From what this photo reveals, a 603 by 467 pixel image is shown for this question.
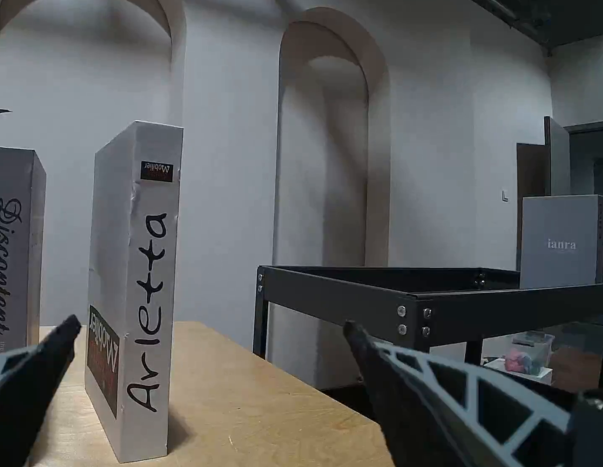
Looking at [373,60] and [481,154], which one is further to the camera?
[481,154]

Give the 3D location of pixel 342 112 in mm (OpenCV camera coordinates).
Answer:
(263, -724, 2496)

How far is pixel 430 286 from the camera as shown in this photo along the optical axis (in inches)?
38.80

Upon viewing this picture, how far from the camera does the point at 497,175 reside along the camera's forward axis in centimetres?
354.1

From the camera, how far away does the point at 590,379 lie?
9.925 ft

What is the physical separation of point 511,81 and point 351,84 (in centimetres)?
203.9

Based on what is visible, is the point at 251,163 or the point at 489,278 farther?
the point at 251,163

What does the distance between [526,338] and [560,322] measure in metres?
1.840

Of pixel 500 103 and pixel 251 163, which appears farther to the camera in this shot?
pixel 500 103

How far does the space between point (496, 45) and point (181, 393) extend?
4.095 meters

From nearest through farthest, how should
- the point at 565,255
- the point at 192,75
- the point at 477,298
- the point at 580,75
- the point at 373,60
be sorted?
the point at 477,298
the point at 565,255
the point at 192,75
the point at 373,60
the point at 580,75

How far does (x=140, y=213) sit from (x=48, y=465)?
0.209 meters

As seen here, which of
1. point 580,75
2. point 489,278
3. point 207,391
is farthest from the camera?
point 580,75

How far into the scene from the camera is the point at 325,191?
2418mm

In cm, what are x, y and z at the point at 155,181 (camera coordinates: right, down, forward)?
(-11.0, -4.1, 30.1)

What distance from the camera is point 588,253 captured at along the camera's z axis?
0.790m

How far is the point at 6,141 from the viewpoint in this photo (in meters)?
1.428

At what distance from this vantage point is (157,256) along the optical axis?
0.304 m

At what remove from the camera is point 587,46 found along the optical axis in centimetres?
386.1

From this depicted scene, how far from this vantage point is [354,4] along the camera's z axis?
2300 millimetres

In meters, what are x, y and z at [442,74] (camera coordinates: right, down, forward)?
(0.952, -1.043, 2.761)

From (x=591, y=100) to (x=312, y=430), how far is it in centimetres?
470.8

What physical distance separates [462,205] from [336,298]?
2514 millimetres
